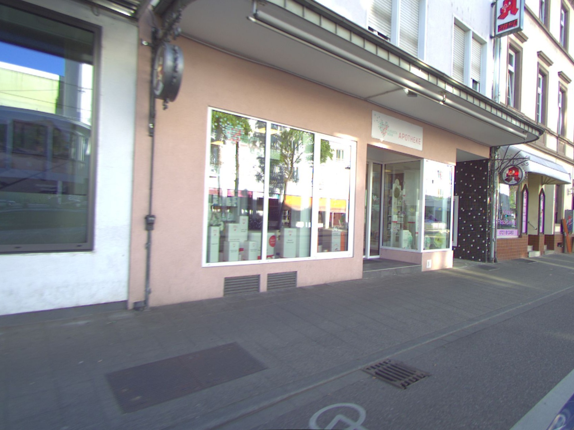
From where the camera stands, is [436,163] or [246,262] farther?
[436,163]

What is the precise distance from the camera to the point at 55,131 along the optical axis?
442 centimetres

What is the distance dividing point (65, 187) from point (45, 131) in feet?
2.18

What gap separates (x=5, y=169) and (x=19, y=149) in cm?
26

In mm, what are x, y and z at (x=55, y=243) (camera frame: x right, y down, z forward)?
(-2578, 308, 4122)

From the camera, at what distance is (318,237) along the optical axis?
7079mm

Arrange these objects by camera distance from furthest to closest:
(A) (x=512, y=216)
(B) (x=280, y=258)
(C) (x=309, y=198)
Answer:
1. (A) (x=512, y=216)
2. (C) (x=309, y=198)
3. (B) (x=280, y=258)

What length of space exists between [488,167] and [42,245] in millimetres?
11377

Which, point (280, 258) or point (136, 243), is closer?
point (136, 243)

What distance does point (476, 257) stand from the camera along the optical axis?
36.2 ft

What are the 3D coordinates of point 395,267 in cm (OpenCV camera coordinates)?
(243, 112, 785)

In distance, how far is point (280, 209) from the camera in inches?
257

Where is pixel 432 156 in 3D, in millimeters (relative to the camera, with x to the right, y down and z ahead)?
(3631, -1419, 8703)

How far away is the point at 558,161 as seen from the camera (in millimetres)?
12414

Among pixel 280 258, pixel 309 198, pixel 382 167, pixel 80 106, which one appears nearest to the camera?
pixel 80 106

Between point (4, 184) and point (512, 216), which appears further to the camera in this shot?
point (512, 216)

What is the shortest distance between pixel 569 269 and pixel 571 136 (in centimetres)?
856

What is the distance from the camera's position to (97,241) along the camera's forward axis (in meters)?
4.41

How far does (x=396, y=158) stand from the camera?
9.22m

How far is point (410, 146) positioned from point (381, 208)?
6.51ft

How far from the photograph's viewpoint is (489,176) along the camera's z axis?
10857mm

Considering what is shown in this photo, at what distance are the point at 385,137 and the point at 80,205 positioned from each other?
575 cm

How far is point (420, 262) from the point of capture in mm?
8555
